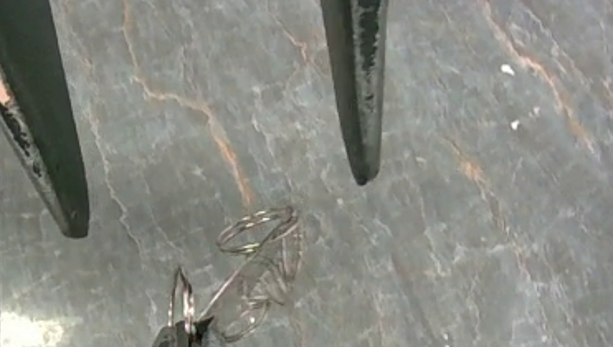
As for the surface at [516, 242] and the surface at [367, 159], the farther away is the surface at [516, 242].
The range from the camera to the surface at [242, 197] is 486 millimetres.
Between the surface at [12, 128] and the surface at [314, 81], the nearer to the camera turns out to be the surface at [12, 128].
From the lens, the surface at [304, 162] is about 510 millimetres away.
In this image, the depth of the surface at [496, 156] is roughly 556 millimetres.
